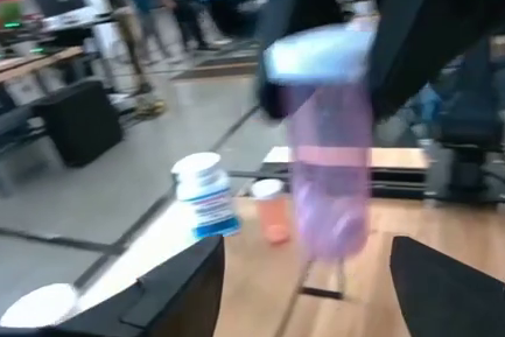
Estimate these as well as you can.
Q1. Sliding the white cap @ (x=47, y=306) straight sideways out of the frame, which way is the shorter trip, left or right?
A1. left

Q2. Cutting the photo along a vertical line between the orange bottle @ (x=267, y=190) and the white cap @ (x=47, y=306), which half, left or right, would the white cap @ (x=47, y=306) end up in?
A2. left

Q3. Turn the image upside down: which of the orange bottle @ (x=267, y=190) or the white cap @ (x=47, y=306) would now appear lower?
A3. the orange bottle

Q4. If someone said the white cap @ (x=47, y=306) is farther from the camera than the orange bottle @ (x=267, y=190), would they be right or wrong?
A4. wrong

